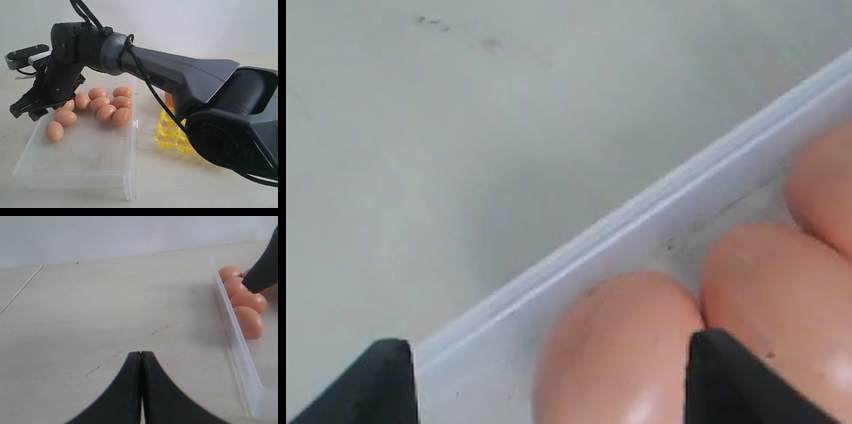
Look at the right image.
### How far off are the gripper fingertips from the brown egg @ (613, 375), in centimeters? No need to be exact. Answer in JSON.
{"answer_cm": 6}

